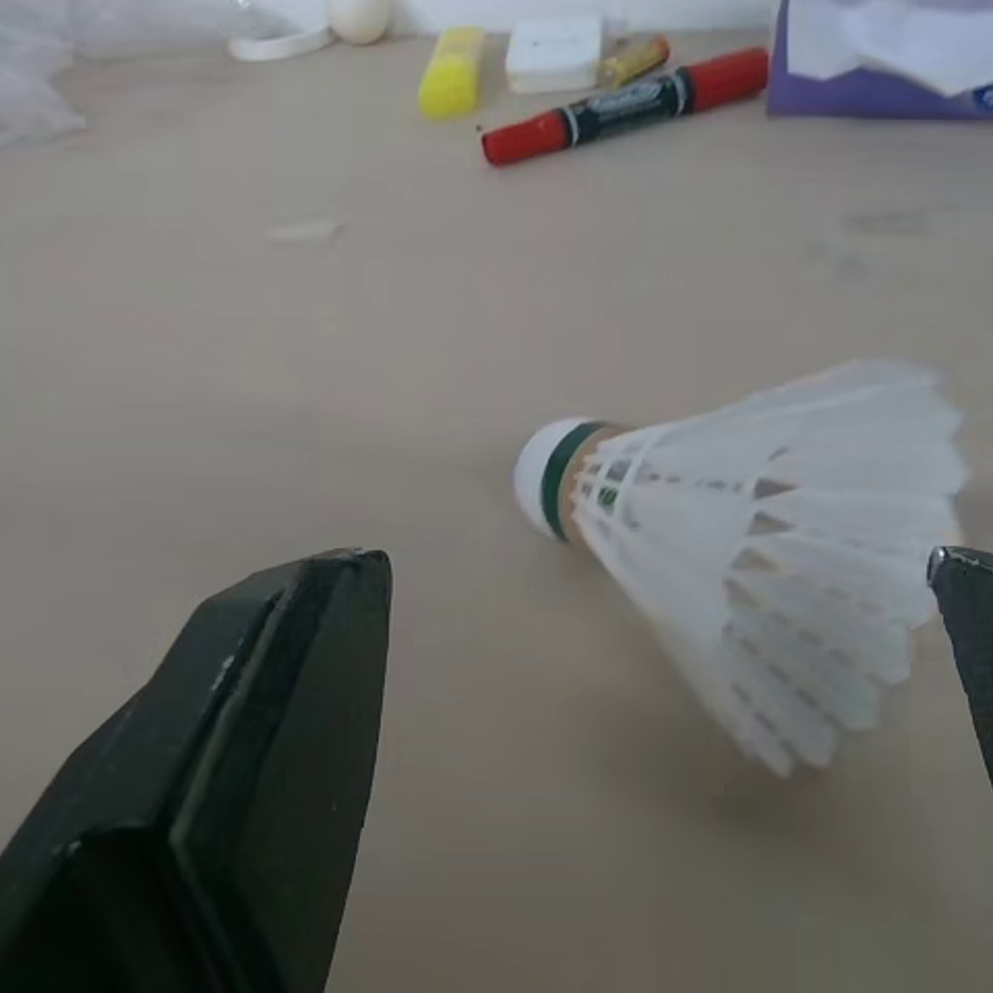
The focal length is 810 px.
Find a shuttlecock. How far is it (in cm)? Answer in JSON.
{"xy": [770, 526], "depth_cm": 12.7}
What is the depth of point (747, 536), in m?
0.126
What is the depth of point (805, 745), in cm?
12.1
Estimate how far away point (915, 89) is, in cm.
31.3
